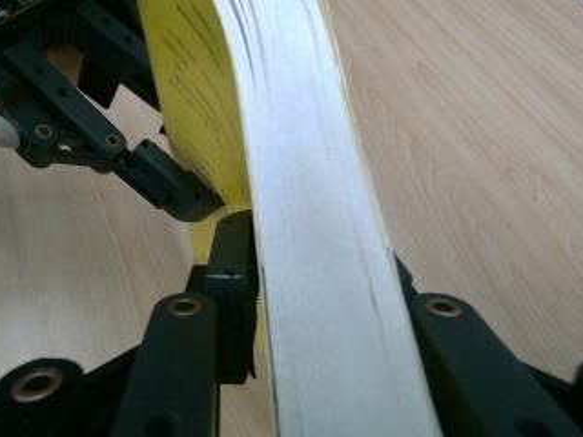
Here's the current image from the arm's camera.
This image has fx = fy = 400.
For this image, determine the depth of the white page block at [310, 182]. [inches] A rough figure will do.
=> ~3 inches.
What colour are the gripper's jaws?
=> Black
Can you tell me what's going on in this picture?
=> A black robotic gripper is holding a thick paperback upright above a pale wood-grain surface, with another black mechanical arm part beside it.
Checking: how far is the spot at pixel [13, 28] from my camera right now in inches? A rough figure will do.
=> ~5 inches.
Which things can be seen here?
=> A thick book, black gripper jaws, another black mechanical arm part and a wood-grain surface.
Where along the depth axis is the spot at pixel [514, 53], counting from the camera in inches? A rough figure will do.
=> ~15 inches.
